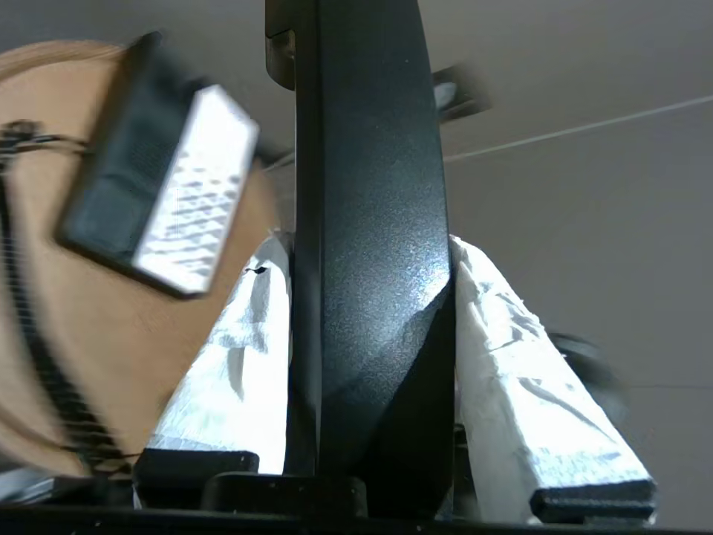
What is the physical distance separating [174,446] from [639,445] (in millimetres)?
921

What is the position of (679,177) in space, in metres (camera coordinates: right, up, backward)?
(0.531, 0.149, -0.833)

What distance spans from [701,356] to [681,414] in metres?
0.097

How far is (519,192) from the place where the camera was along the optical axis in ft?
3.183

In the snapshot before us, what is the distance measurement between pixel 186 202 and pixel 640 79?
730 mm

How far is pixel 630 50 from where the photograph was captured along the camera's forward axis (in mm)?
707

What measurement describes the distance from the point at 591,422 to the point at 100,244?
0.407m

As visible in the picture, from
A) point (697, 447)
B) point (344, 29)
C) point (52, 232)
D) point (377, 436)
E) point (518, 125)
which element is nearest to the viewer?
point (377, 436)

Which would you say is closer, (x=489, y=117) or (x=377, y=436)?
(x=377, y=436)

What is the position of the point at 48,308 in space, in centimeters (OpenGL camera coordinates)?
(-24.8, -3.3, -37.0)

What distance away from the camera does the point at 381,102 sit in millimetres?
109

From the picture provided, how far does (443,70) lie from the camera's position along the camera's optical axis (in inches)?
28.98

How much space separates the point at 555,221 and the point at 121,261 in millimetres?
779

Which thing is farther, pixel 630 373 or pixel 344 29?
pixel 630 373

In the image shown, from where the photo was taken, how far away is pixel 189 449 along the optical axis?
63 mm

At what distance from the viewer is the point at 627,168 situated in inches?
34.46

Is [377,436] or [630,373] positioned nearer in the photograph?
[377,436]

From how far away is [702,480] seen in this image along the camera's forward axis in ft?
2.478

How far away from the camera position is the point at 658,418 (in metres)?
0.796

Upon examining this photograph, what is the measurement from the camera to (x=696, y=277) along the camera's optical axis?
799 millimetres

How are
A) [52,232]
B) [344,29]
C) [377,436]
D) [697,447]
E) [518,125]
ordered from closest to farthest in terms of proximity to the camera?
[377,436] → [344,29] → [52,232] → [697,447] → [518,125]

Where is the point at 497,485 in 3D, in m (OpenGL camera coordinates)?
(0.021, -0.032, -0.072)
